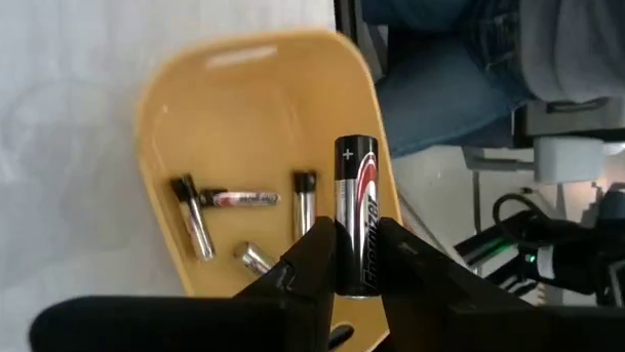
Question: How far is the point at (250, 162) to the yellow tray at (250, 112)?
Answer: As the crow flies, the point at (250, 162) to the yellow tray at (250, 112) is 2.9 centimeters.

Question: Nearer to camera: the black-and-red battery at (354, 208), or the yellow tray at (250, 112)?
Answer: When the black-and-red battery at (354, 208) and the yellow tray at (250, 112) are compared by distance to the camera, the closer is the black-and-red battery.

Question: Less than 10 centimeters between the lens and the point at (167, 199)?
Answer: No

